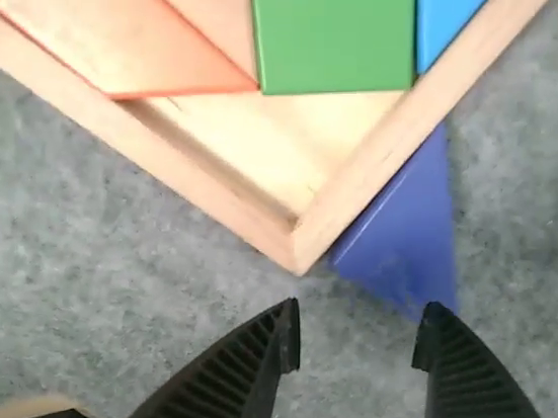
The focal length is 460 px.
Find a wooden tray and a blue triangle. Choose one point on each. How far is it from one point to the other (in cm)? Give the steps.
Wooden tray: at (285, 169), depth ≈ 12.2 cm
Blue triangle: at (397, 250), depth ≈ 12.6 cm
Difference in the image plane ≈ 3.7 cm
Depth difference = 12.6 - 12.2 = 0.4 cm
Total distance = √(difference in the image plane² + depth difference²) = √(3.7² + 0.4²) = 3.7 cm
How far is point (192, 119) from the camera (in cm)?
11.7
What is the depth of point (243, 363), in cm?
10.3
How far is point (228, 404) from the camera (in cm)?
9.0
